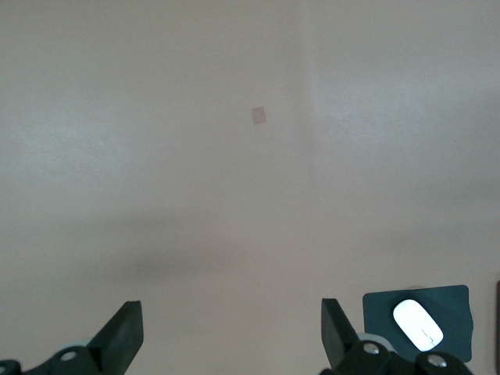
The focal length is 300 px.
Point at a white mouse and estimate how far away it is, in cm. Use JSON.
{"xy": [419, 326], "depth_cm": 57.0}
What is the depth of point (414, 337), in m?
0.572
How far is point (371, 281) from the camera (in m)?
0.581
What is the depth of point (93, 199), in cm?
56.8
